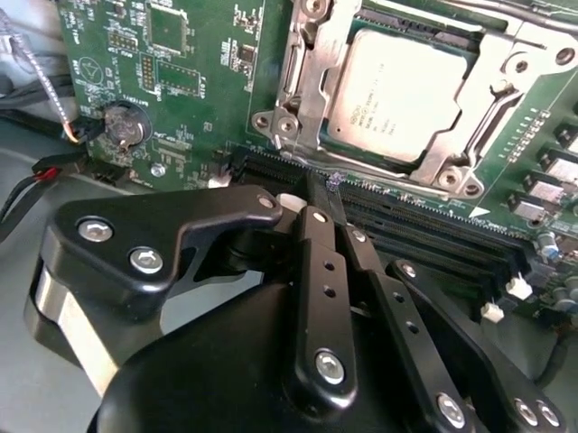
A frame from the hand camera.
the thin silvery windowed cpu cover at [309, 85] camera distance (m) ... 0.134
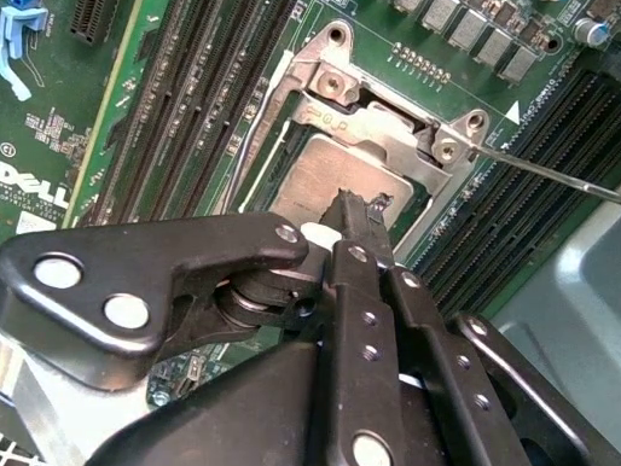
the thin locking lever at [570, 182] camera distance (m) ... 0.124
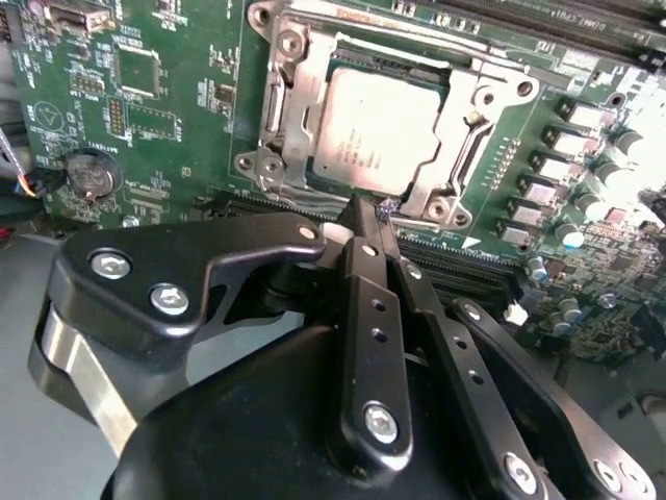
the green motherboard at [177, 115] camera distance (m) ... 0.164
